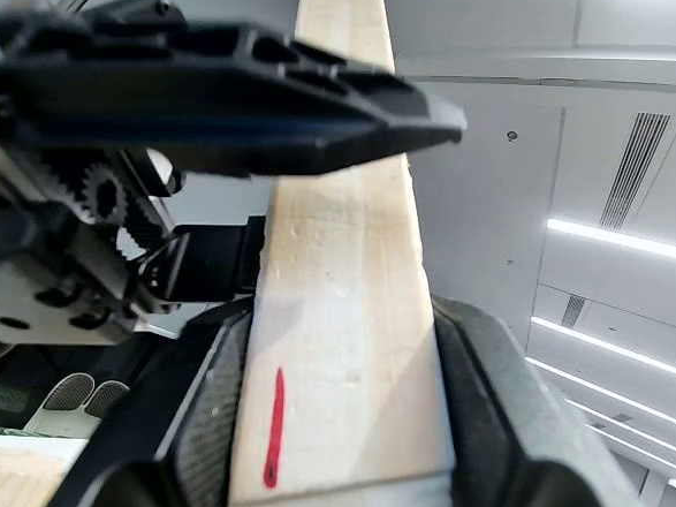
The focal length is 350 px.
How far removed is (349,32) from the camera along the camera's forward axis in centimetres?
15.3

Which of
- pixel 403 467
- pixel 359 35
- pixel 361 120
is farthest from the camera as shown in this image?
pixel 359 35

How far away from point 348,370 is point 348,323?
0.037 ft

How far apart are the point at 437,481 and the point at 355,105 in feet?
0.254

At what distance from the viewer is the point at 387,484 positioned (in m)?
0.060

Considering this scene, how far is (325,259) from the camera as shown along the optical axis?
3.55 inches

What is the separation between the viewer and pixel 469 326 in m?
0.070

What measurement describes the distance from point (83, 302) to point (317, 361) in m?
0.070

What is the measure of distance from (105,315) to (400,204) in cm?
9.2

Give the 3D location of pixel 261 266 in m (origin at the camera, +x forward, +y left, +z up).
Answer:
(0.090, 0.020, -0.004)

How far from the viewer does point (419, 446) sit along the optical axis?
0.063m

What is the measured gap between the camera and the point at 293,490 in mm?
60

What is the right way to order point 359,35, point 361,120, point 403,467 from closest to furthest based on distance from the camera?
point 403,467 < point 361,120 < point 359,35

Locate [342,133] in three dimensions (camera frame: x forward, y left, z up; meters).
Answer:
(0.081, -0.001, 0.027)

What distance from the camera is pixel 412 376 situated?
0.071 metres

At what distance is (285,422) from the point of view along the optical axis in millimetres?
66

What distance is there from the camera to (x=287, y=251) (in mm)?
92

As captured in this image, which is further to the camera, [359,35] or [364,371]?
[359,35]

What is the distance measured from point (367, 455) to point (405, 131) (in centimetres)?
7.2

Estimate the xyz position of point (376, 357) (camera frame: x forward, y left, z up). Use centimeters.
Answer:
(7.4, -0.8, -2.3)

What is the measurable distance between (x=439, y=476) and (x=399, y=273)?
4.4 cm

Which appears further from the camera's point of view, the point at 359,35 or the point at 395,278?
the point at 359,35
